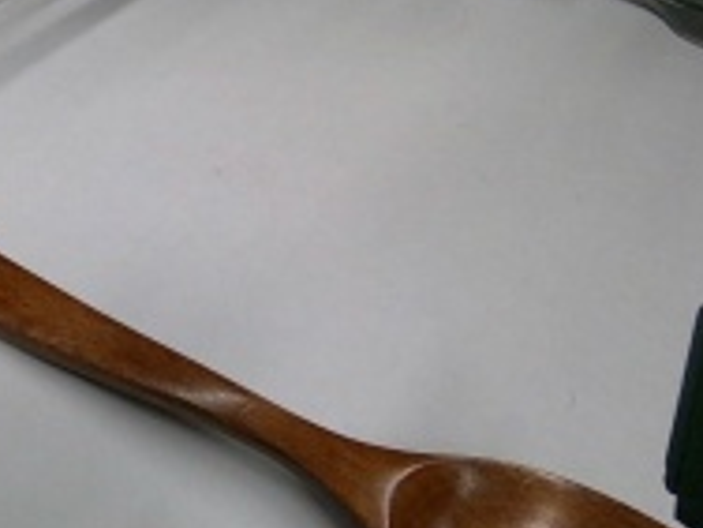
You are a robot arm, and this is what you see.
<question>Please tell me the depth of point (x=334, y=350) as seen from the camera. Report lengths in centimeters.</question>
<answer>Looks like 16.7 cm.</answer>
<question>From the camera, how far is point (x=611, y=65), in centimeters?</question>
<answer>Estimated at 26.9 cm.</answer>
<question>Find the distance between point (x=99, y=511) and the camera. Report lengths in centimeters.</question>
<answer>13.2 cm or so.</answer>
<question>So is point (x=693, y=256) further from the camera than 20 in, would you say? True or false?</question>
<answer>False</answer>
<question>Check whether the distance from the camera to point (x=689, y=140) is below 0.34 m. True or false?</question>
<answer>True</answer>
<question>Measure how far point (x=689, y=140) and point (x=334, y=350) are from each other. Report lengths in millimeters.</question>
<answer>It's about 138 mm.</answer>
